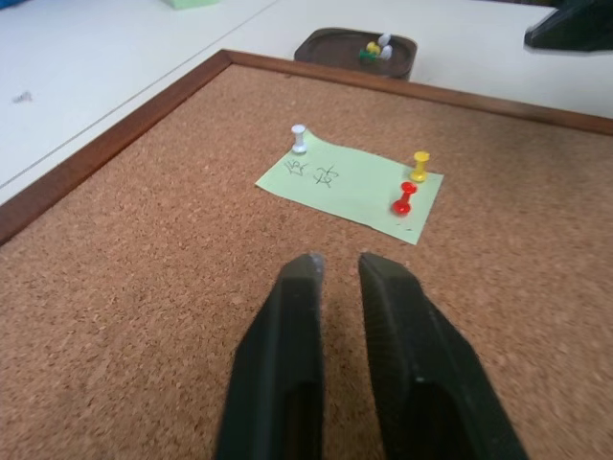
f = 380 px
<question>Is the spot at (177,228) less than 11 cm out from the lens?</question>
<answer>No.</answer>
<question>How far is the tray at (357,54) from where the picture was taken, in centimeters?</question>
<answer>About 29.7 cm from the camera.</answer>
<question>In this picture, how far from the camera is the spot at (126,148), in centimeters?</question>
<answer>Roughly 19.2 cm.</answer>
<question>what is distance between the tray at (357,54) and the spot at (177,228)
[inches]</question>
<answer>My estimate is 8.8 in.</answer>
